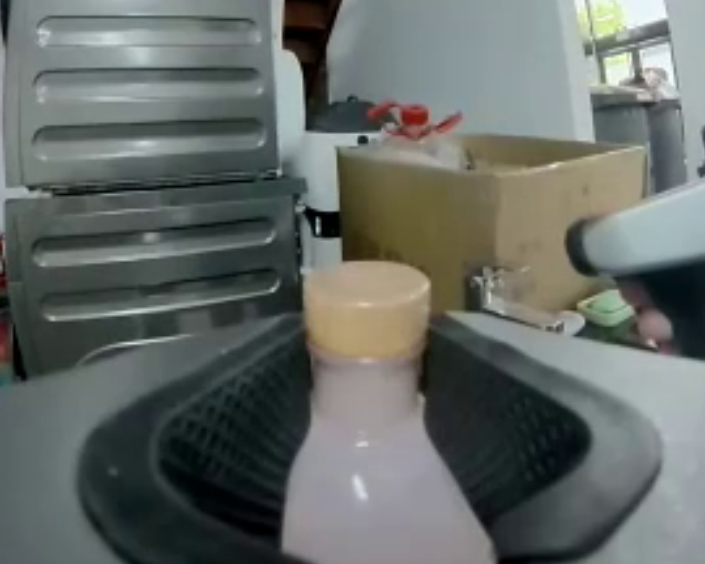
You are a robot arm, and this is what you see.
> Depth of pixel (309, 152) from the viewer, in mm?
Roughly 1303 mm
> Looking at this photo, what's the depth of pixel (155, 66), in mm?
Roughly 554 mm
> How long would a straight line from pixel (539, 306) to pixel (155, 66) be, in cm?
Roughly 78.7 cm
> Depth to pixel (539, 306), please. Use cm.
Roughly 68.6 cm
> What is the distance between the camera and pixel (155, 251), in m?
Roughly 0.649 m
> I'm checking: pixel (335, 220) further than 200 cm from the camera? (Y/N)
N
